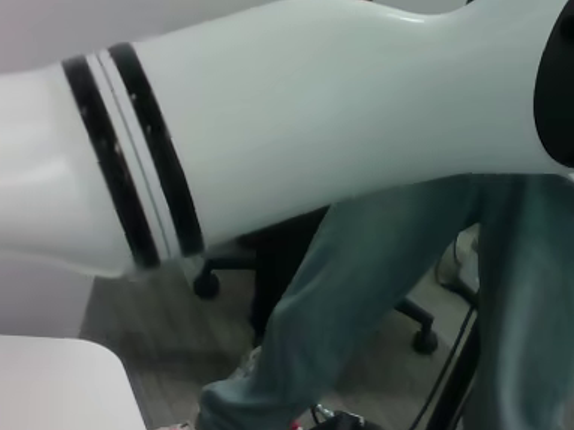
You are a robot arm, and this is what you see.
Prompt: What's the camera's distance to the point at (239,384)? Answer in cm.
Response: 150.6 centimeters

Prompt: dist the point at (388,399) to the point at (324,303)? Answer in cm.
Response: 89.2 centimeters

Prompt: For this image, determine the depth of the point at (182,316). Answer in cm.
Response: 223.4 centimeters

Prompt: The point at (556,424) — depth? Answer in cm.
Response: 126.1 centimeters

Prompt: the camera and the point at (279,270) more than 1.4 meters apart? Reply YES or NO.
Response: YES

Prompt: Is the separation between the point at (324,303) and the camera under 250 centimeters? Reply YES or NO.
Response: YES

